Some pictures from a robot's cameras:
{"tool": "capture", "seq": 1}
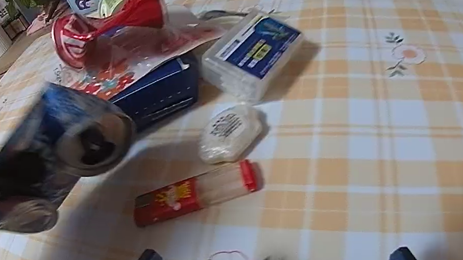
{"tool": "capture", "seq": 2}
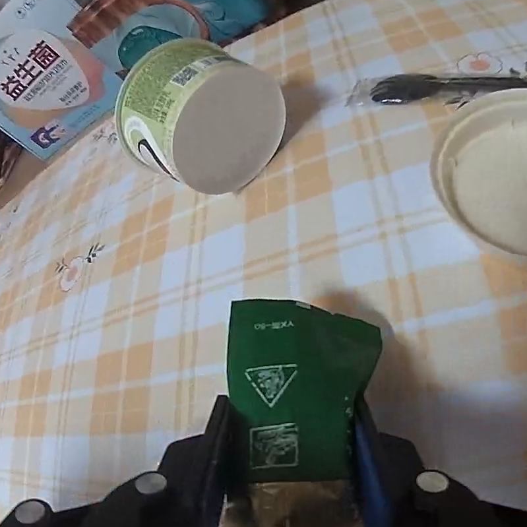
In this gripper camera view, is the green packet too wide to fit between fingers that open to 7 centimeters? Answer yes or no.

no

